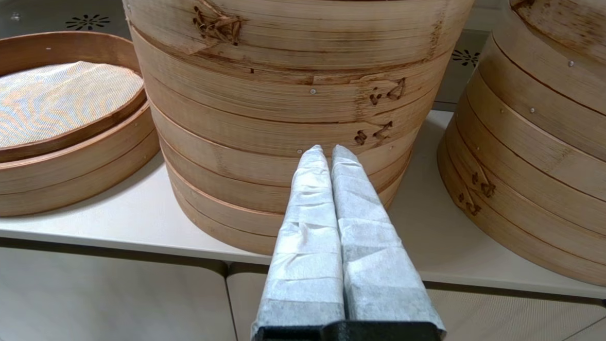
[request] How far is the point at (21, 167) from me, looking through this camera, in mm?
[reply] Around 262 mm
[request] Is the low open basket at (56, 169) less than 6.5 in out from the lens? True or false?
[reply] False
